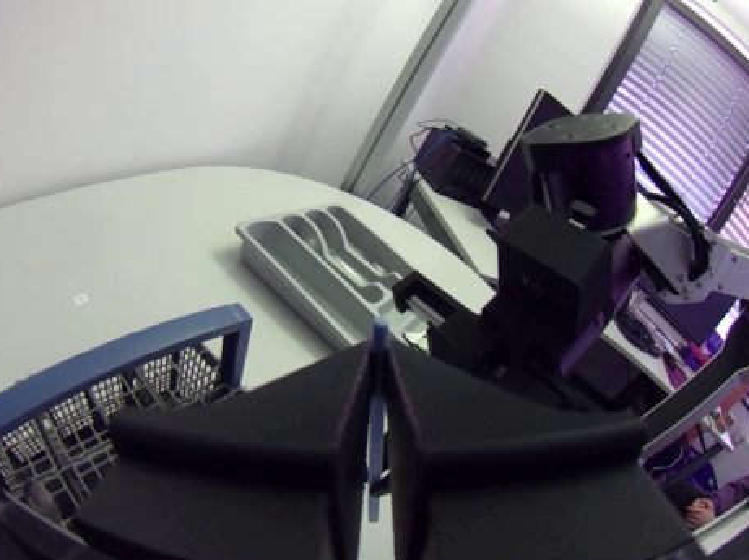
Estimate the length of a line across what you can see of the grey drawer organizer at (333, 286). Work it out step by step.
Physical span: about 29.5 cm
Edges: (276, 216), (403, 337)
Apparent span = sqrt((403 - 276)^2 + (337 - 216)^2) = 175 px
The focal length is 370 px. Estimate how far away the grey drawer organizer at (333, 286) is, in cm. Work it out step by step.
Distance from the camera = focal length * physical span / apparent span = 370 * 29.5 / 175 = 62.4 cm
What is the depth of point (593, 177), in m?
0.17
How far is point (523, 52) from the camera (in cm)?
172.2
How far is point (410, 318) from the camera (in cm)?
61.0
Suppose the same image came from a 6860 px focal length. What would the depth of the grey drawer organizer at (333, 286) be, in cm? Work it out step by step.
Distance from the camera = focal length * physical span / apparent span = 6860 * 29.5 / 175 = 1156.4 cm
